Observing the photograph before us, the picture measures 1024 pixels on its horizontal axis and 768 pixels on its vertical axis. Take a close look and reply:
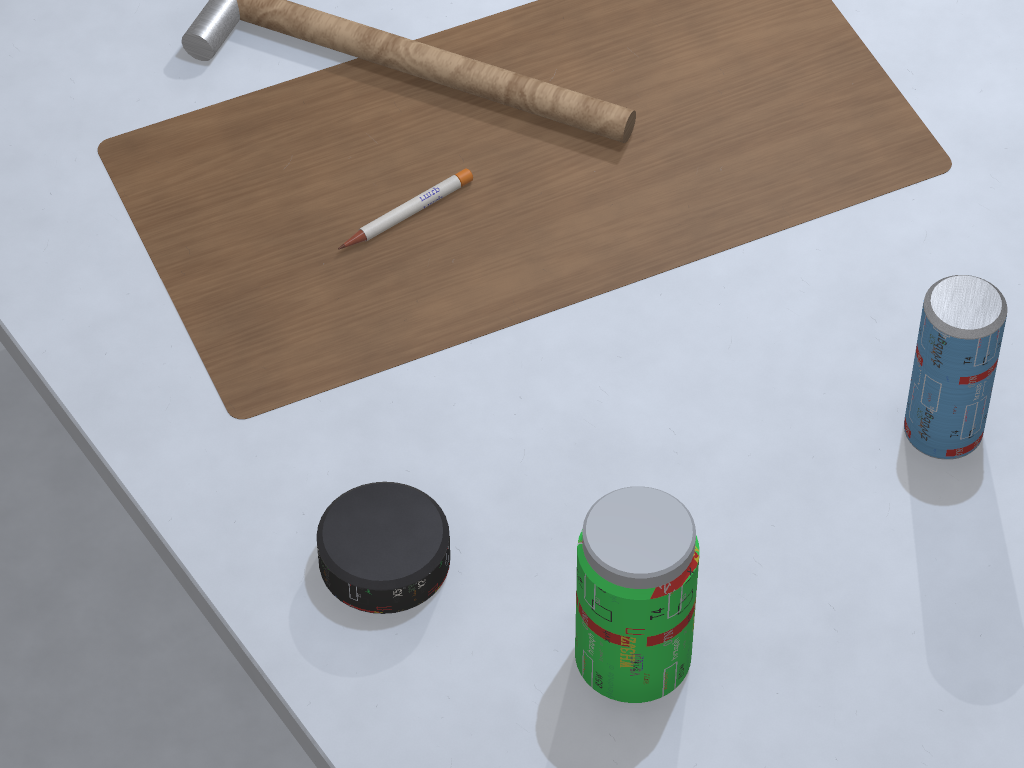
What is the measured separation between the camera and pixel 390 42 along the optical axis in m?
2.155

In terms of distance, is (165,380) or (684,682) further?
(165,380)

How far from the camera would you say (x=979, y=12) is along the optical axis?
2209 mm

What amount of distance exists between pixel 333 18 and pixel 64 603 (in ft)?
2.349

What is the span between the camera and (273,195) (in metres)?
2.095

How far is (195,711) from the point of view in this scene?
2.567 meters

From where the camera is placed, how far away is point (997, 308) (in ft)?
6.074

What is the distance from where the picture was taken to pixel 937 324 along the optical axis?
6.059ft

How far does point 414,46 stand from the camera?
84.74 inches

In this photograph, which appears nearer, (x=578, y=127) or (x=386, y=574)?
(x=386, y=574)

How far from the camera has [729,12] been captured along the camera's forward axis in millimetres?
2209

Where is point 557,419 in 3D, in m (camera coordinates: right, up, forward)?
(0.031, -0.024, 1.967)

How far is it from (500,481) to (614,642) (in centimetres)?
20.0

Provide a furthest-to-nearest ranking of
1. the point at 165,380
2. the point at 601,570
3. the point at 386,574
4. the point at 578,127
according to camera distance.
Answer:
the point at 578,127
the point at 165,380
the point at 386,574
the point at 601,570

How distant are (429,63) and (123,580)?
71.7cm

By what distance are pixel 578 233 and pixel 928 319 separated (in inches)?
12.39

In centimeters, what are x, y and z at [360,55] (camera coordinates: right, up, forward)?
(-11.2, 24.3, 216.6)

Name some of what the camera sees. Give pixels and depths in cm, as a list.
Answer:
- jar [636,594]: 173.1 cm
